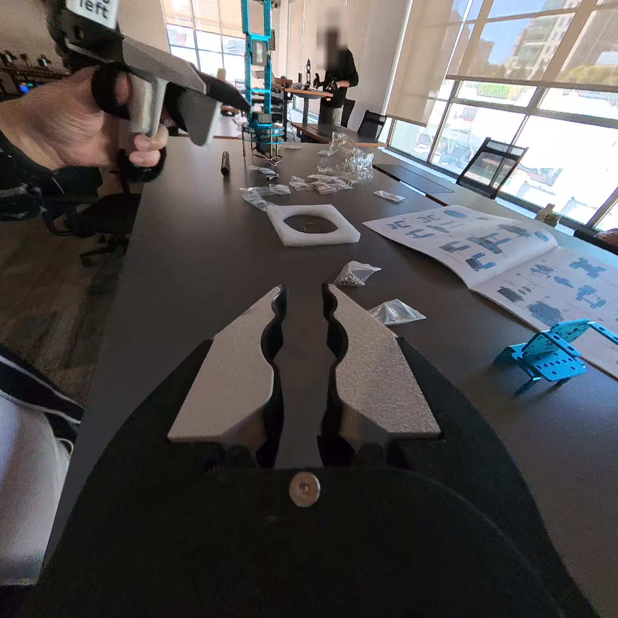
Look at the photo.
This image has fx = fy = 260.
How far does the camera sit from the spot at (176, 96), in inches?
9.8

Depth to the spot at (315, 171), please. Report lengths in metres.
0.661

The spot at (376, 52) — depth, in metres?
4.501

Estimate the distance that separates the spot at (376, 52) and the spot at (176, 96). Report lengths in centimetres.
614.4

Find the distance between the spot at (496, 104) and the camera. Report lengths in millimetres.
3229

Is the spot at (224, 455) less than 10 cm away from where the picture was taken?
Yes.

